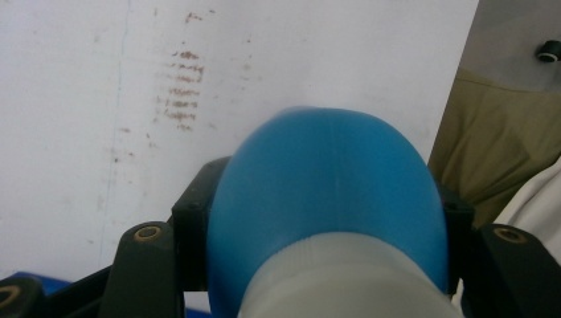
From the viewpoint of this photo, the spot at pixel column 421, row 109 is 26.0 centimetres away.
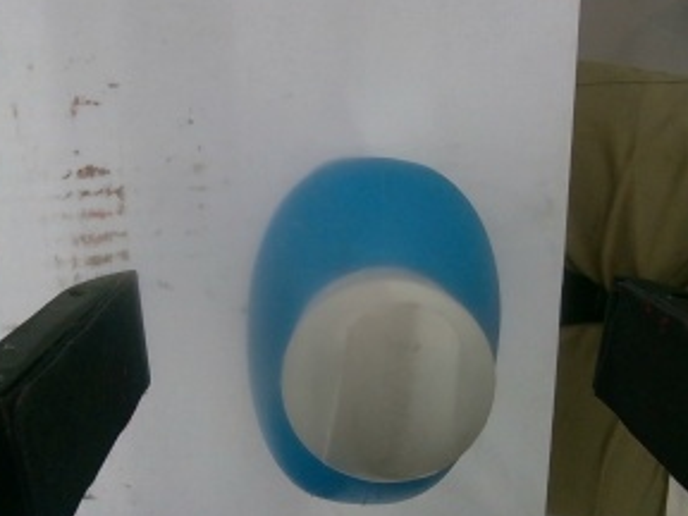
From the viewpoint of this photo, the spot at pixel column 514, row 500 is 28.7 centimetres away.
